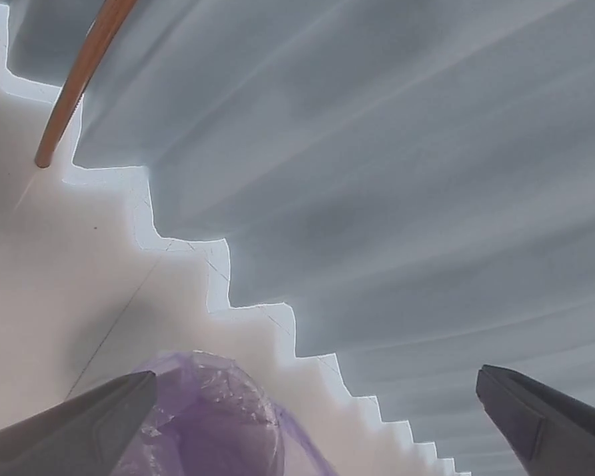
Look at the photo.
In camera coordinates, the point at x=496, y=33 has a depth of 25.6 cm.
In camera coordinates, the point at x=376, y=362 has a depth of 73.2 cm.
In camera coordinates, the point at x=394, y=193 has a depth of 45.8 cm.
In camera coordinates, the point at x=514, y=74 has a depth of 30.7 cm.
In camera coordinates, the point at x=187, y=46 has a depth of 34.6 cm.
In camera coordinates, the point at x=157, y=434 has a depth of 33.5 cm.
